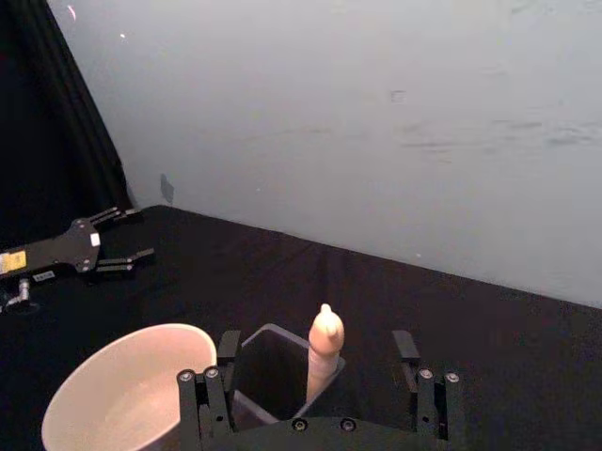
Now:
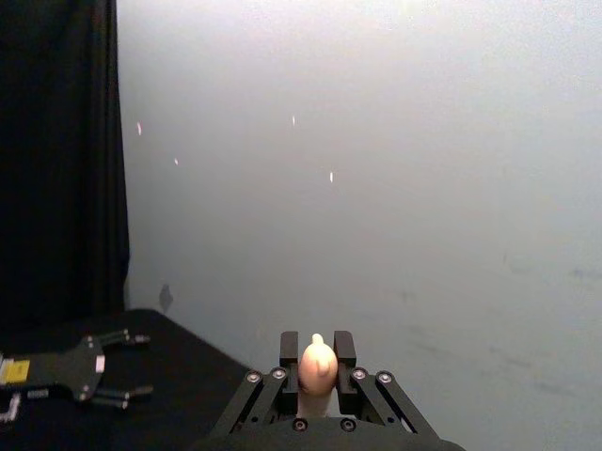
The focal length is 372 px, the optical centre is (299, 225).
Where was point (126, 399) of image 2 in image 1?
[129, 263]
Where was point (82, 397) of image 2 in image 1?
[85, 269]
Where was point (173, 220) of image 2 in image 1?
[144, 105]
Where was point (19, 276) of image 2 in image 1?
[20, 204]
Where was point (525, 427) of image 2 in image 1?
[539, 192]
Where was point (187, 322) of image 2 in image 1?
[194, 205]
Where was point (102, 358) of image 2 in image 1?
[96, 235]
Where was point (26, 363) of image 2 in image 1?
[22, 252]
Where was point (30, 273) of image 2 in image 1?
[30, 199]
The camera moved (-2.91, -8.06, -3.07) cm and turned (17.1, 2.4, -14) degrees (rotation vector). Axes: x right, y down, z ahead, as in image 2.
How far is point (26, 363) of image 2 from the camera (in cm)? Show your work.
Match in image 1: (22, 252)
Lens distortion: small
Corrected for the turn = (22, 252) rotated by (-17.1, -2.4, 14) degrees = (-27, 293)
Shift in y = 293 - 363 = -70 px
Pixels from centre = 293 - 225 = 68 px
Depth = (focal length * move down - pixels from centre * move ahead) / shift = (372 * (-8.06) - 68 * (-3.07)) / (-70) = (-2998.32 - (-208.76)) / (-70) = -2789.56 / (-70) = 39.9 cm
